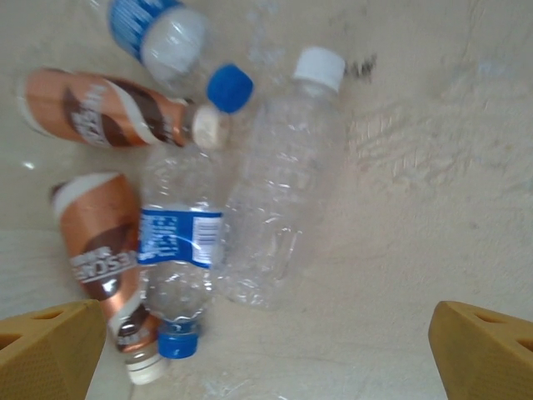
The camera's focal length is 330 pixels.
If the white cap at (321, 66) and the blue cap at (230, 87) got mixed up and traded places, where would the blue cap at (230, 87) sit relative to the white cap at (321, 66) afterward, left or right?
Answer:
Right.
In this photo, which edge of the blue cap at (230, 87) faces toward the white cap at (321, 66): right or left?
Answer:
Right.
